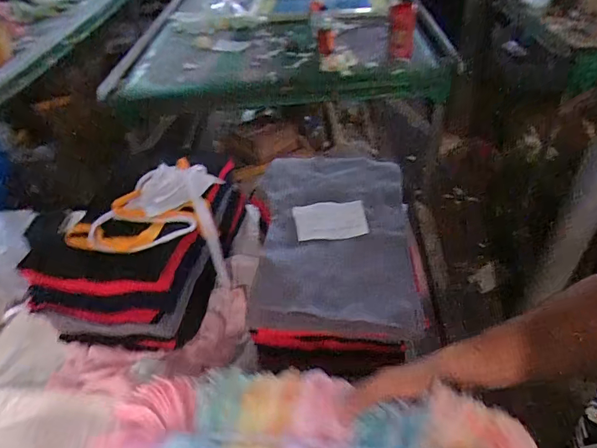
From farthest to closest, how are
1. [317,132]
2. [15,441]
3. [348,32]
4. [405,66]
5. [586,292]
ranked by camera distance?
[317,132], [348,32], [405,66], [15,441], [586,292]

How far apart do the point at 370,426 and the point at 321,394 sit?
56mm

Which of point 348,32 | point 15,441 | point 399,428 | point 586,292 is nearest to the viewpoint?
point 399,428

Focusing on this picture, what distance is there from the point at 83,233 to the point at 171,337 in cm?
21.1

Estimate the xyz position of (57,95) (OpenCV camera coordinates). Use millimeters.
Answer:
(-1141, -608, 1962)

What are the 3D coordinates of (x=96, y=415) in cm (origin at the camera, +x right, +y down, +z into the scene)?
(-27.8, 26.3, 56.9)

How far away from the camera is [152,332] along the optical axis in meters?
0.56

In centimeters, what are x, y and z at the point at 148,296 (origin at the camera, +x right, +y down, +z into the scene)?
(-20.6, 9.9, 56.6)

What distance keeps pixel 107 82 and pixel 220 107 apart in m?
0.42

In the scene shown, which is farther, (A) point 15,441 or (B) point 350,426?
(A) point 15,441

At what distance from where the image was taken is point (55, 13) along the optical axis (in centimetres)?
200.5

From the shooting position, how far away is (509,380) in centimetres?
44.1

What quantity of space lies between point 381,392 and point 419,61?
1369 millimetres

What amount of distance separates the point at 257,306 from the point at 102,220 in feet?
1.03

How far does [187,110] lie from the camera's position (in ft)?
5.62

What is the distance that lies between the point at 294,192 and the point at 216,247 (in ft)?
0.51

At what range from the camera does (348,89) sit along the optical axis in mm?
1598

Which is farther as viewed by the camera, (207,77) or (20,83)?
(20,83)

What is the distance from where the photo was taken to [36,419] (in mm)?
568

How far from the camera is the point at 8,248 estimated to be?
0.67m

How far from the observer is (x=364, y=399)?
1.364 feet

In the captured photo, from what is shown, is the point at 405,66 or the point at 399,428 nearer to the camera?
the point at 399,428

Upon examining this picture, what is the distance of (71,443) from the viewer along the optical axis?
55.5 centimetres
